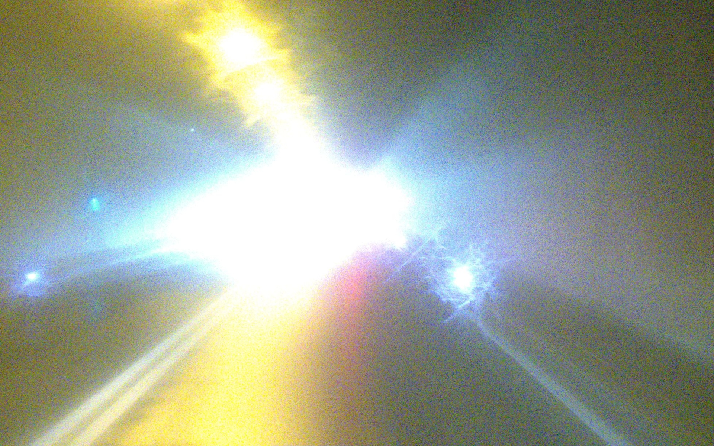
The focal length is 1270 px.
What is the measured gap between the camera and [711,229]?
11.9 metres

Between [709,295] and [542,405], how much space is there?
7.75ft

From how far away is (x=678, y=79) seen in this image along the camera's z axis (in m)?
13.6

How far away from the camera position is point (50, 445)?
312 inches

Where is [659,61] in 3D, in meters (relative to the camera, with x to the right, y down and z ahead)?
(3.31, -1.69, 13.82)

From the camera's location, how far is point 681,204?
13.2 metres

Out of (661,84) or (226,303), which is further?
(226,303)

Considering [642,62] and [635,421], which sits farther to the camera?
[642,62]

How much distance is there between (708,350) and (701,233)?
1568mm

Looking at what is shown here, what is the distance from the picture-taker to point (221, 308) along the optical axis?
18.3 meters

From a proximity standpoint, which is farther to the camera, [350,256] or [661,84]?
[350,256]

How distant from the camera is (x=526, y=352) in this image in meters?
13.1

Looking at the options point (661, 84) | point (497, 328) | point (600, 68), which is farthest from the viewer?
point (600, 68)

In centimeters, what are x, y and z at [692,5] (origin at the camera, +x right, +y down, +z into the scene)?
(326, -204, 1226)

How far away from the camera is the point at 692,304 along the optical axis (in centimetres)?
1195

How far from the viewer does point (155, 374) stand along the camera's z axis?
1092 cm

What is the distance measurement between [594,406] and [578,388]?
20.9 inches

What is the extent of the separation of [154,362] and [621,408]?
482 centimetres

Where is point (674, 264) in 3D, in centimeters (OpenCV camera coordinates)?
(327, 46, 1306)

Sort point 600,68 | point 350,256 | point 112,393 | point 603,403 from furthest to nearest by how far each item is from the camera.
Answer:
1. point 350,256
2. point 600,68
3. point 112,393
4. point 603,403

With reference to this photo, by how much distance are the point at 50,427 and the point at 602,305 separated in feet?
32.0

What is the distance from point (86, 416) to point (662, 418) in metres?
3.99

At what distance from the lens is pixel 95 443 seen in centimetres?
802
